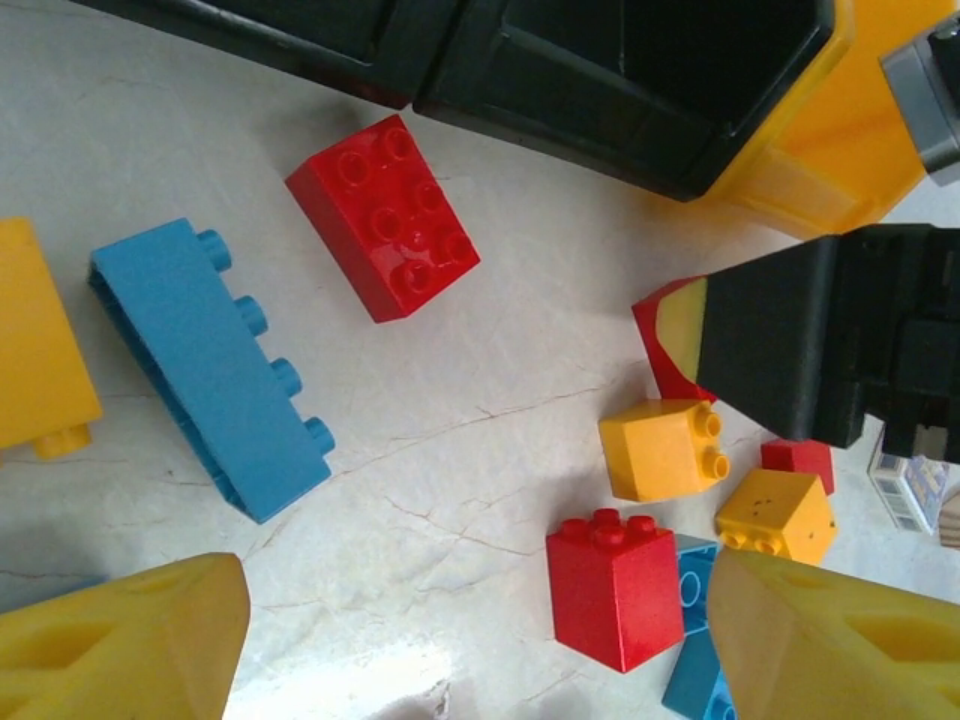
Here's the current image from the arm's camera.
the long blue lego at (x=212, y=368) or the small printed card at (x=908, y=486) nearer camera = long blue lego
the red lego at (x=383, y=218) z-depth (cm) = 15.7
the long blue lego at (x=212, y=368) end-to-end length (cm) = 6.2
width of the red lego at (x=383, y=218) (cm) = 3.6
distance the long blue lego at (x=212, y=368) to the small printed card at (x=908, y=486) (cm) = 39.4
